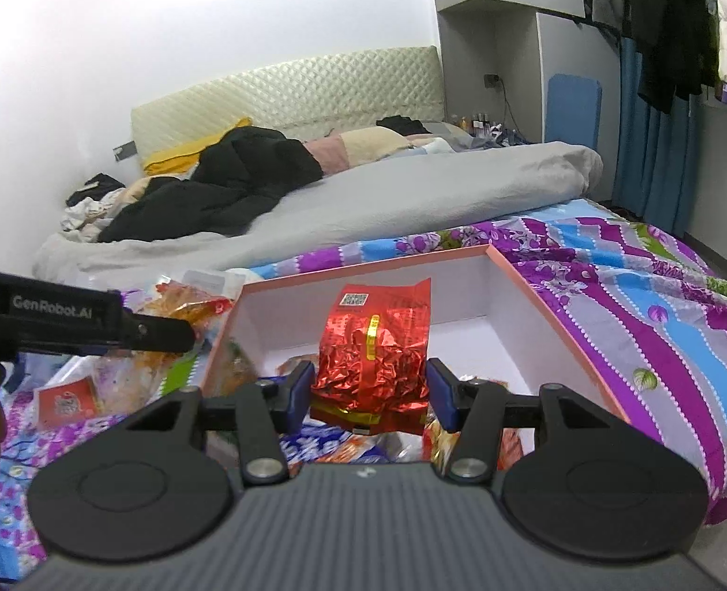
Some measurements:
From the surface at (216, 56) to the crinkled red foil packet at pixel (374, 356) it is 2.07 meters.
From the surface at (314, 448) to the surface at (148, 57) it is 2.20 meters.
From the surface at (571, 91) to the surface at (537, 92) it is 0.26 meters.
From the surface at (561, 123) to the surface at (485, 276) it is 1.55 meters.
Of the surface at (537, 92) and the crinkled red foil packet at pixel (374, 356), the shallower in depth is the crinkled red foil packet at pixel (374, 356).
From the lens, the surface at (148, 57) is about 1.37 meters away.
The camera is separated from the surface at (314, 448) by 0.29 meters.
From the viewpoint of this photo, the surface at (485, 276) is 0.45 meters away.
